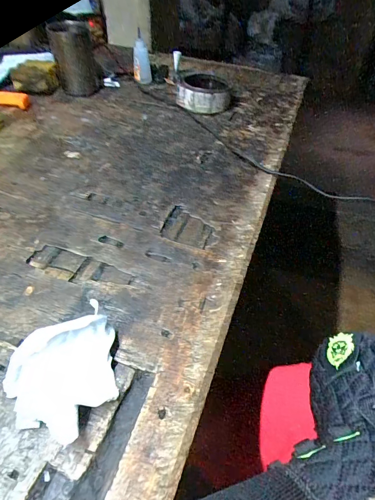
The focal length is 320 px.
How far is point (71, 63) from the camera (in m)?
0.569
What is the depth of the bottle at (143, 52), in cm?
64.7
